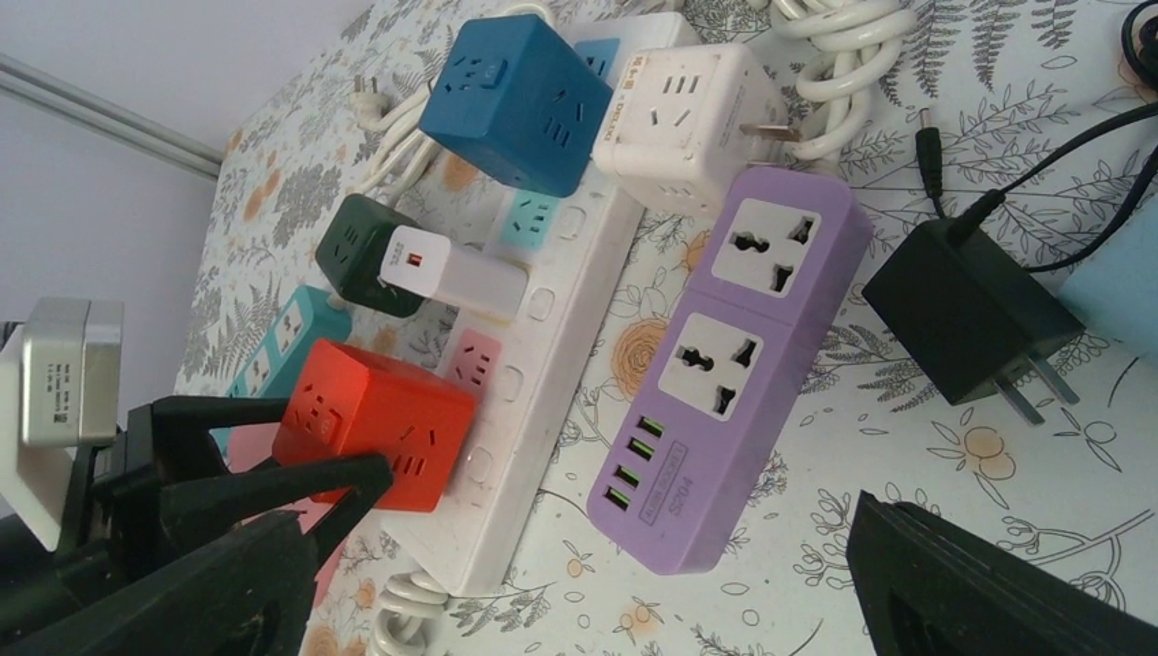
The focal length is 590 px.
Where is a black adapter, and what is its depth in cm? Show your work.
Location: (978, 321)
Opposite edges: (932, 379), (1031, 278)
Size in pixels = sqrt((1031 - 932)^2 + (379 - 278)^2) = 141 px
Real size: about 4.0 cm
Distance = focal length * real size / size in pixels = 590 * 4.0 / 141 = 16.7 cm
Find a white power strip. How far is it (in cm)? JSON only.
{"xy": [564, 235], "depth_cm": 29.1}
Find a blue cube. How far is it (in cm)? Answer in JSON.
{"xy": [520, 99], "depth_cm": 25.9}
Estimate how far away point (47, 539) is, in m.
0.193
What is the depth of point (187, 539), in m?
0.191
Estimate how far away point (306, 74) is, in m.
0.650
